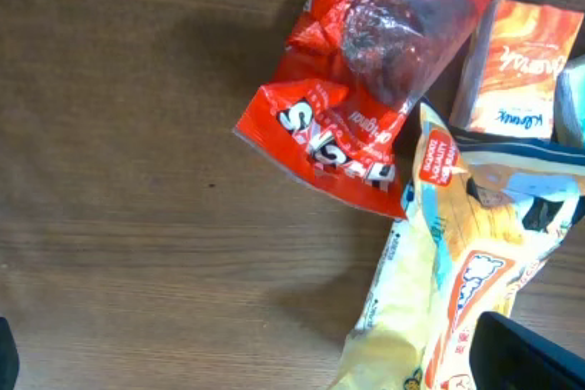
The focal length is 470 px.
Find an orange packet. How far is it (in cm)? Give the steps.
Position in the image: (524, 37)
Edge pixels: (498, 134), (533, 4)
Size in pixels = sqrt((533 - 498)^2 + (134 - 4)^2) = 135 px
True size: about 7.2 cm
Distance = focal length * true size / size in pixels = 470 * 7.2 / 135 = 25.1 cm
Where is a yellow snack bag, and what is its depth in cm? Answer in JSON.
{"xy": [501, 192], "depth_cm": 24.1}
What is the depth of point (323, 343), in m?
0.319
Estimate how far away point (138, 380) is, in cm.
32.1
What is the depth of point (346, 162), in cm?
25.7
